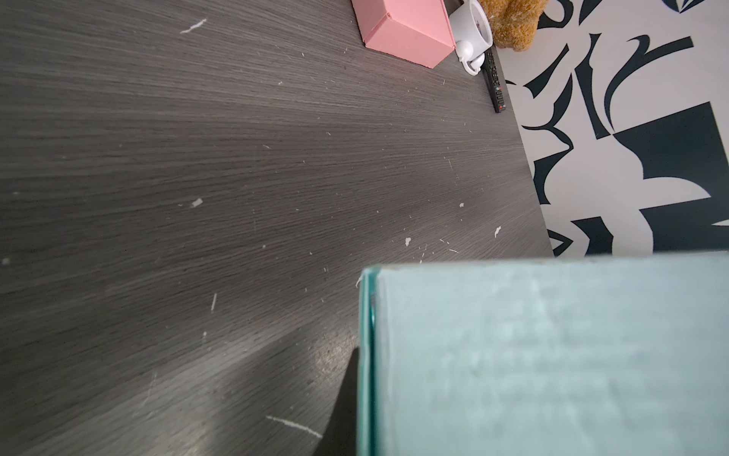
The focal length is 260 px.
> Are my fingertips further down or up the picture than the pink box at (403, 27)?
down
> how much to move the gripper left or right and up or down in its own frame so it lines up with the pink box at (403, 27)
3.6 centimetres right; 13.8 centimetres up
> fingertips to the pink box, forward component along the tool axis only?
about 28.2 centimetres
